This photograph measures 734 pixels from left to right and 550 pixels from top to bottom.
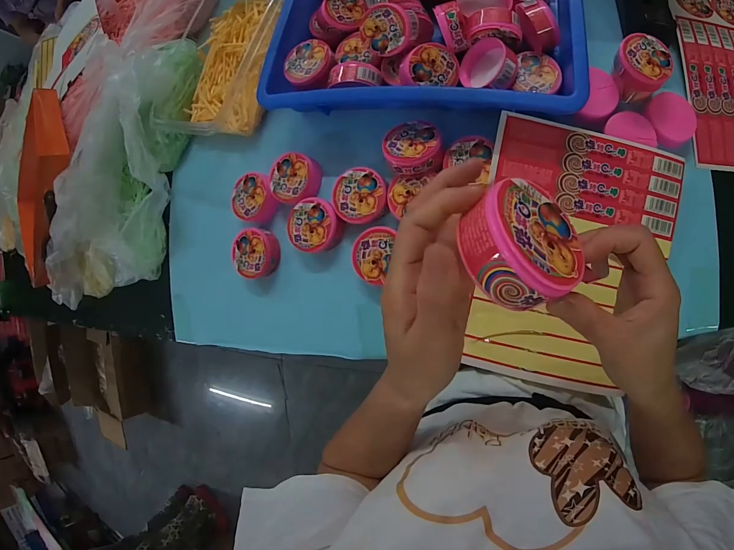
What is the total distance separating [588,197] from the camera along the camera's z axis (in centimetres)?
32.6

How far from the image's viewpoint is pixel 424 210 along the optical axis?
0.581ft

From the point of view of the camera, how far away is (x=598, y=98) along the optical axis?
31.0cm

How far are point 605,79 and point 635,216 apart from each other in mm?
163

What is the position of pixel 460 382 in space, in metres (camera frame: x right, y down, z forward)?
(0.103, 0.124, 0.403)

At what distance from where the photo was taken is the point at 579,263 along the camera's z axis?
16.2 centimetres

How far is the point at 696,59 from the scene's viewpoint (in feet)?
0.840

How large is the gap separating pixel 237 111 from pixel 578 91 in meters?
0.433

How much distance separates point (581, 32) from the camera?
0.268 metres

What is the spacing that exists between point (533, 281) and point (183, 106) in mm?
576

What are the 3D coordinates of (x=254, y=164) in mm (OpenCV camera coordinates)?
(-167, -153, 498)

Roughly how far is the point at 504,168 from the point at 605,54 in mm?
216

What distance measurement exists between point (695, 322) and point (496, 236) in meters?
0.360

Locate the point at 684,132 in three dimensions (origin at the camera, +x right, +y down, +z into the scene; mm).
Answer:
(346, -160, 275)

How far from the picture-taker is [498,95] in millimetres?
331

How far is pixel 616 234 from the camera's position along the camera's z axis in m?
0.161

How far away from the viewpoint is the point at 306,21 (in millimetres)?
416

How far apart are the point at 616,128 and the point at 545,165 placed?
9.5 centimetres
